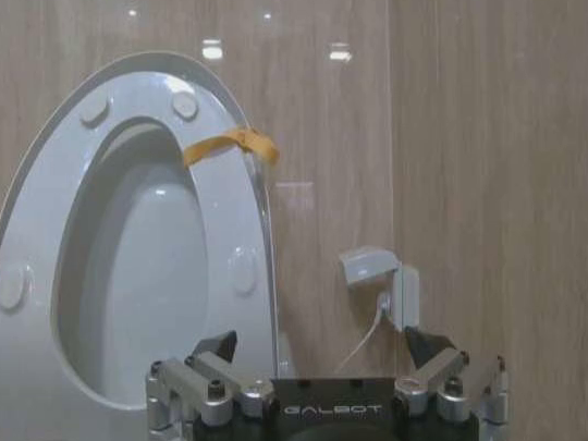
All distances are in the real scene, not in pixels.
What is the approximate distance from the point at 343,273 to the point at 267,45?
1.416 feet

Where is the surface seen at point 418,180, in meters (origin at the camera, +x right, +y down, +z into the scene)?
(0.265, -0.065, 0.736)

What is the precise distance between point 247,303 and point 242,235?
0.07m

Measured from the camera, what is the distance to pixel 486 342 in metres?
0.50

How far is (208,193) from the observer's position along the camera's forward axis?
48.8cm

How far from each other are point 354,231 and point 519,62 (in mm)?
430

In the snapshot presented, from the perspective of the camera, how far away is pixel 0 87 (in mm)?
795

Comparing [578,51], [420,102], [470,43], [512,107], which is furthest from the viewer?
[420,102]

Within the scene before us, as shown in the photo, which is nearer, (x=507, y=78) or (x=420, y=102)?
(x=507, y=78)

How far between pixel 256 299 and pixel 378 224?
1.376ft

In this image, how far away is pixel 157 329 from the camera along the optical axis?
51.3 cm

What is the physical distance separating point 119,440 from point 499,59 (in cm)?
59.7

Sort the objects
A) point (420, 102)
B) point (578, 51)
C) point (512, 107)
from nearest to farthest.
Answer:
point (578, 51)
point (512, 107)
point (420, 102)

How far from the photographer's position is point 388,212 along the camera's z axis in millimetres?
788

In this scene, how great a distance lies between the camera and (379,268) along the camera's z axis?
0.72 m

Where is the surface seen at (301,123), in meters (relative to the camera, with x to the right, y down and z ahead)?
(0.018, -0.166, 0.810)

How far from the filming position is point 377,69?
820mm

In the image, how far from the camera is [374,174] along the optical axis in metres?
0.80

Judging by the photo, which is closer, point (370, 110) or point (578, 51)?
point (578, 51)

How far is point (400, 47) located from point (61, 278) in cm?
73.5

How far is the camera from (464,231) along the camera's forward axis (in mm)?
556

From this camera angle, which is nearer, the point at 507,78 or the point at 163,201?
the point at 507,78

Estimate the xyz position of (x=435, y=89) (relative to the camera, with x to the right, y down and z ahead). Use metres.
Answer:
(0.262, -0.182, 0.645)
